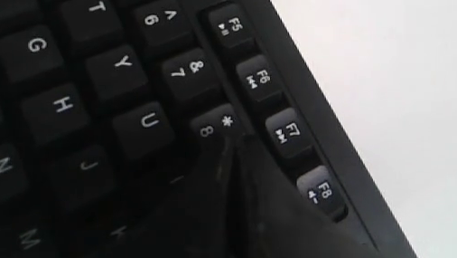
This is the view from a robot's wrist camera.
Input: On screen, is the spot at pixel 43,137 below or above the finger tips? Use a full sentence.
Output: In the image, the spot at pixel 43,137 is above the finger tips.
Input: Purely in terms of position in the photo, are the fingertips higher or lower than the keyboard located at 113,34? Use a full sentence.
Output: The fingertips are lower in the photo.
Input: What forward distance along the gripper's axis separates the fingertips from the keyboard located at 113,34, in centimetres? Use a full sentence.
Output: The along-axis distance from the fingertips to the keyboard located at 113,34 works out to 2.7 centimetres.
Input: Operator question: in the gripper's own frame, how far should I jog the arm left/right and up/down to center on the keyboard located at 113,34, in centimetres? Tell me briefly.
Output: The gripper should go 3.5 centimetres left and 3.6 centimetres up.
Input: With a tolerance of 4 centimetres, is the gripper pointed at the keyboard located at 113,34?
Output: no
